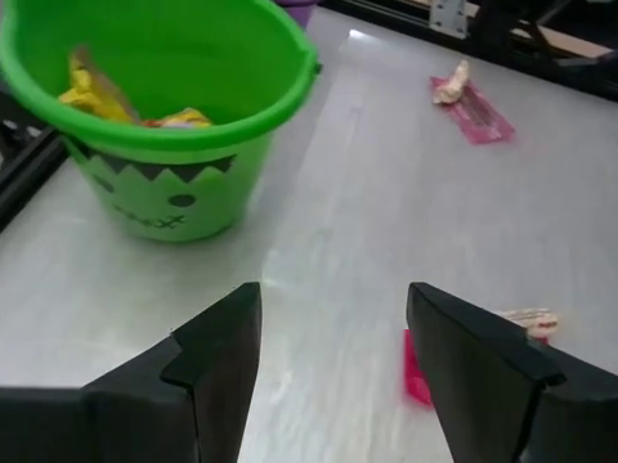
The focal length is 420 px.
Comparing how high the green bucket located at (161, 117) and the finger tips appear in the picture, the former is higher.
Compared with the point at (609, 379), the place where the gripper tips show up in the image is higher.
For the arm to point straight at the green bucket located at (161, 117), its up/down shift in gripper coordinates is 30 millimetres up.
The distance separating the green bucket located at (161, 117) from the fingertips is 283 millimetres.
